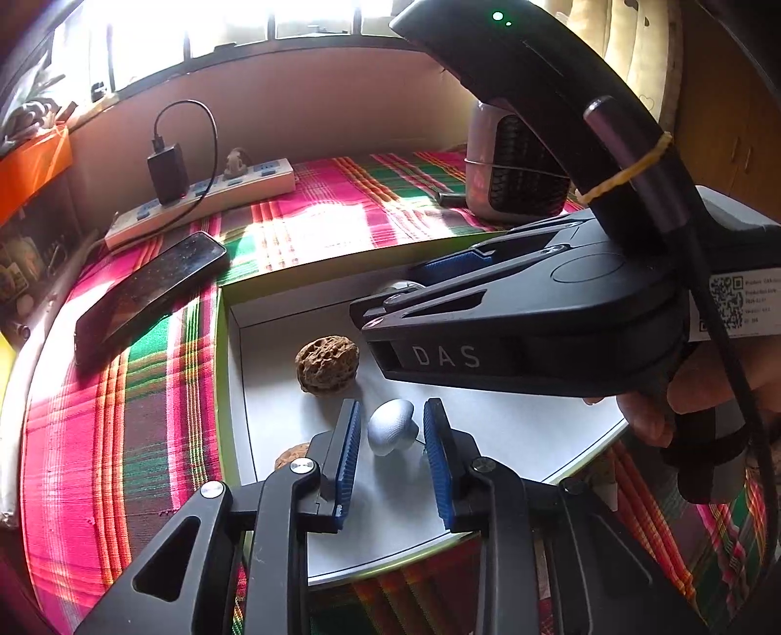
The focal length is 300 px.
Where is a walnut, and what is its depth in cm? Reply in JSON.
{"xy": [325, 363], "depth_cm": 12.5}
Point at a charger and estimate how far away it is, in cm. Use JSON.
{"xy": [168, 175], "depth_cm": 24.1}
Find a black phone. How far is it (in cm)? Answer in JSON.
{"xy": [146, 298], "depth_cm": 17.2}
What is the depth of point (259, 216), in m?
0.269
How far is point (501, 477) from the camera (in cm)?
7.1
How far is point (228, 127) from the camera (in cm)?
33.5
